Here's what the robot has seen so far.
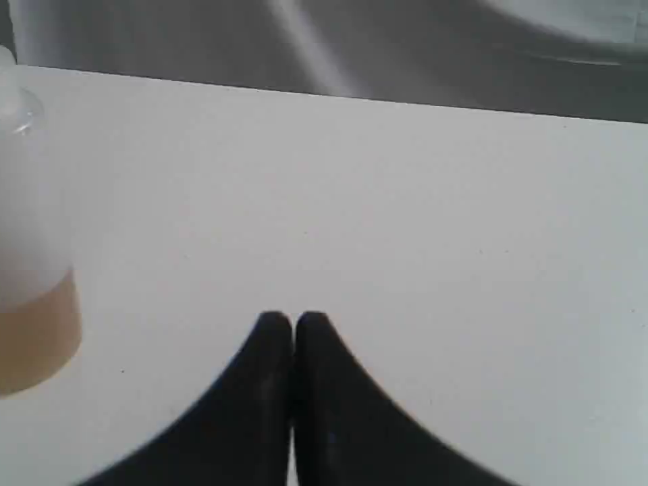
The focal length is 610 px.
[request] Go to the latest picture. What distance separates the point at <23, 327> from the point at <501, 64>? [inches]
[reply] 46.0 inches.
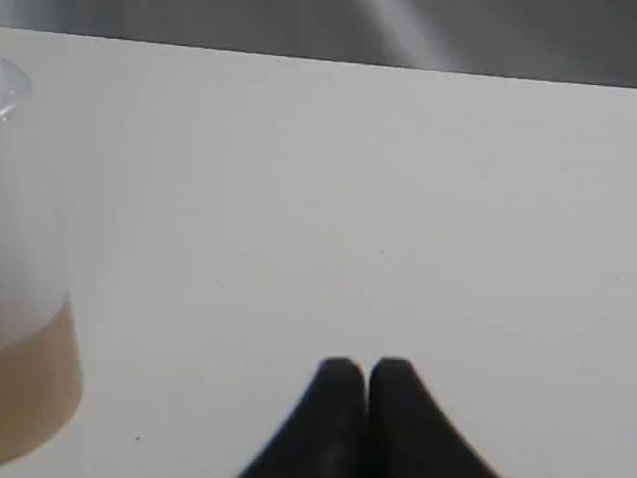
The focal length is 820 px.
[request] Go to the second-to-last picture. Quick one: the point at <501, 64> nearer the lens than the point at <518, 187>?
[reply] No.
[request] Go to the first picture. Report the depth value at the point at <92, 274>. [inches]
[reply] 15.9 inches.
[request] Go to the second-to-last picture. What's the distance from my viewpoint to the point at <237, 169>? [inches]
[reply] 20.7 inches.
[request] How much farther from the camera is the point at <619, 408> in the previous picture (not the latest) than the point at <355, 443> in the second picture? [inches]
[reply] 10.2 inches.
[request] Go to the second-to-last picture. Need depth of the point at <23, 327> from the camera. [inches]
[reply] 12.0 inches.
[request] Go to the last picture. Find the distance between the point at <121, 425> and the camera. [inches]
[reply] 13.9 inches.
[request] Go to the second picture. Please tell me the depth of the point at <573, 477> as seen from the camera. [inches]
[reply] 13.1 inches.
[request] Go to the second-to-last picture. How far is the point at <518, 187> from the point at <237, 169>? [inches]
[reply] 9.5 inches.
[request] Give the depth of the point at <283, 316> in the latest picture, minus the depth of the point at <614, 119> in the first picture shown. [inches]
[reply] -35.8 inches.
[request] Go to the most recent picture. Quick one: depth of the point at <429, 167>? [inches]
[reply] 21.2 inches.
